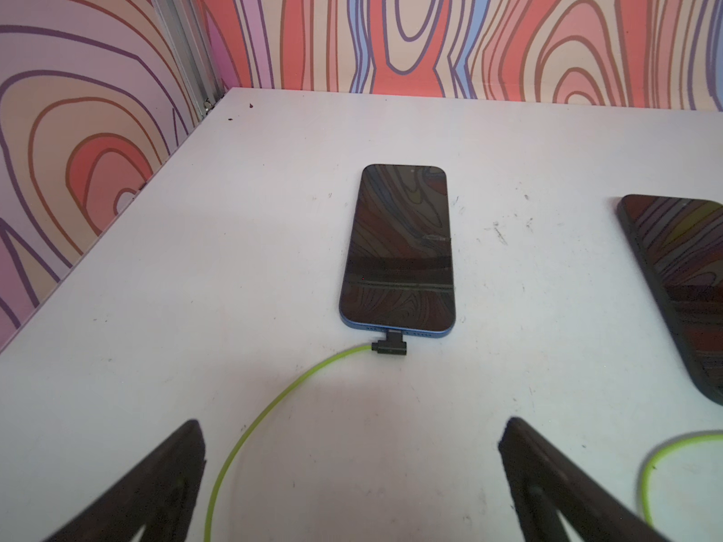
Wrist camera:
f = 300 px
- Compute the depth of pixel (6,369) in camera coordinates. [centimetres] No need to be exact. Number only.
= 17
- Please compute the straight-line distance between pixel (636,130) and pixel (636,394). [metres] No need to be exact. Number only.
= 0.28
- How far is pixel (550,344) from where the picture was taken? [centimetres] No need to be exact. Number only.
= 18
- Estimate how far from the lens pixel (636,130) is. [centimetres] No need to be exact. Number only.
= 31
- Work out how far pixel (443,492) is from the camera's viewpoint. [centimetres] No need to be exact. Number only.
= 14
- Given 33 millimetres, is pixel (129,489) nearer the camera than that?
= No.
